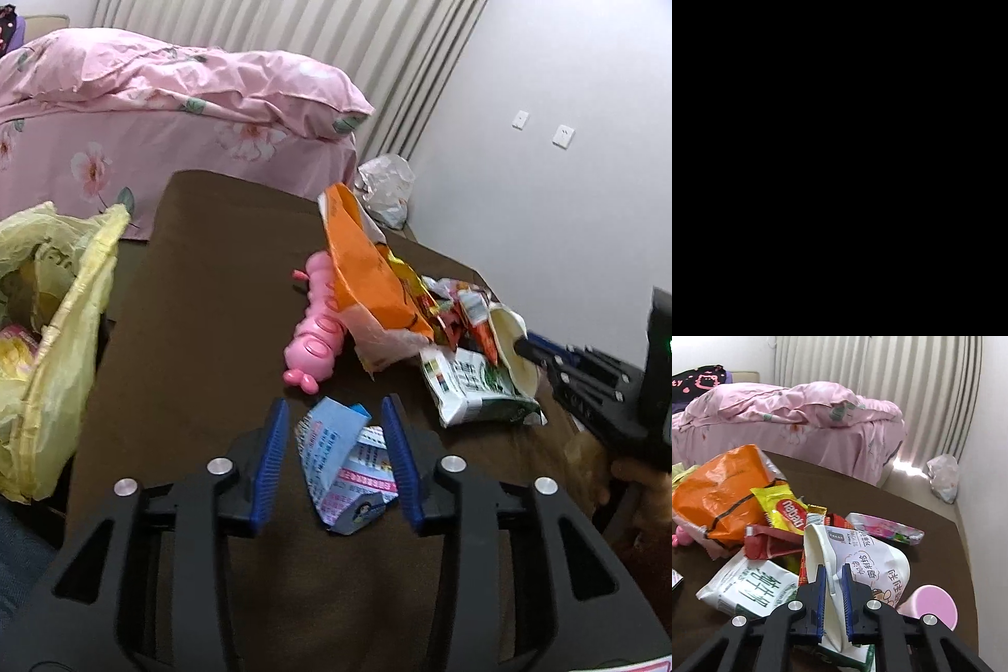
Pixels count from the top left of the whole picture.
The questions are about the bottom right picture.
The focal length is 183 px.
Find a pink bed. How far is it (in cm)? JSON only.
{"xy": [788, 424], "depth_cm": 46.3}
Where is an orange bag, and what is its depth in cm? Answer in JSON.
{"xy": [721, 501], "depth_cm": 16.5}
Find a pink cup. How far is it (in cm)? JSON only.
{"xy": [932, 607], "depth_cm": 11.8}
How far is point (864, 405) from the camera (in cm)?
46.3
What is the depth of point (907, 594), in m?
0.20
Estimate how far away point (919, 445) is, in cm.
180.6
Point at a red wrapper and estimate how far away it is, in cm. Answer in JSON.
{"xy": [768, 545], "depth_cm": 16.2}
